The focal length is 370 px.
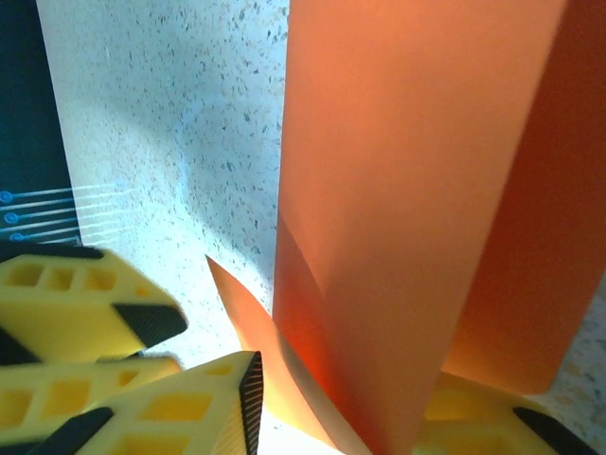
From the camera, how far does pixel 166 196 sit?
23.7cm

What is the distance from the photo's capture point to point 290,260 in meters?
0.134

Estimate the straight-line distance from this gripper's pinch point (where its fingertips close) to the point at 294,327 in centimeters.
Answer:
4.3

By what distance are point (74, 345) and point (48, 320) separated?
1.6 centimetres

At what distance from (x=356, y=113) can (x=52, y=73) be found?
590 millimetres

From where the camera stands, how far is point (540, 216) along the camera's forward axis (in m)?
0.068

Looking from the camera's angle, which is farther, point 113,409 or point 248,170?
point 248,170

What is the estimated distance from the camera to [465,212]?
0.235 ft

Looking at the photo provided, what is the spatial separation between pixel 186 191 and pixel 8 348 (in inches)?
4.26

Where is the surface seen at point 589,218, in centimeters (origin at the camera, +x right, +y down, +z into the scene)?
(4.9, -0.2, 6.3)

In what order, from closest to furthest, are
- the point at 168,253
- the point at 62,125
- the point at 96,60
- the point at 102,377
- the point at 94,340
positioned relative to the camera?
the point at 102,377, the point at 94,340, the point at 168,253, the point at 96,60, the point at 62,125

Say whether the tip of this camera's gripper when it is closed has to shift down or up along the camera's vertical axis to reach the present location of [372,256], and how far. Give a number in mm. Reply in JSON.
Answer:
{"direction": "up", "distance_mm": 28}

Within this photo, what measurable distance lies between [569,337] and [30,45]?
0.715 m

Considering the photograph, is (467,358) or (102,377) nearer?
(467,358)

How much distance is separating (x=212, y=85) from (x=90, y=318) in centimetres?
10.4

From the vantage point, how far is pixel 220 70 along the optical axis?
0.498ft

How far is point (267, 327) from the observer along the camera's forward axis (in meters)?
0.131

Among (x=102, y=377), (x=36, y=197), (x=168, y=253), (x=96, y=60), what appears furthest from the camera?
(x=36, y=197)

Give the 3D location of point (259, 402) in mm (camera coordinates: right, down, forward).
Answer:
(-11, 41, 89)

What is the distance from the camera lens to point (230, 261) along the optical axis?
18.1 cm

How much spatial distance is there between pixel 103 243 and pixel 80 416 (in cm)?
46.1

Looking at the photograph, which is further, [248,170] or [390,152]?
[248,170]

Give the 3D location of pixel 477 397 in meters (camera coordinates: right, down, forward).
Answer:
(0.031, 0.029, 0.065)

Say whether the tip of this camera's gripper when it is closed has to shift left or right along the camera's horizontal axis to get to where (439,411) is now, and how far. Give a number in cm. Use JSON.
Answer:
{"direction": "right", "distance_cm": 2.4}

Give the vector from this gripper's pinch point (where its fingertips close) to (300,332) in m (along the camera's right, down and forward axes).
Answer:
(-0.003, 0.001, 0.038)

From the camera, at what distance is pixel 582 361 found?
69 mm

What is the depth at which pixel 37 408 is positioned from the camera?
95mm
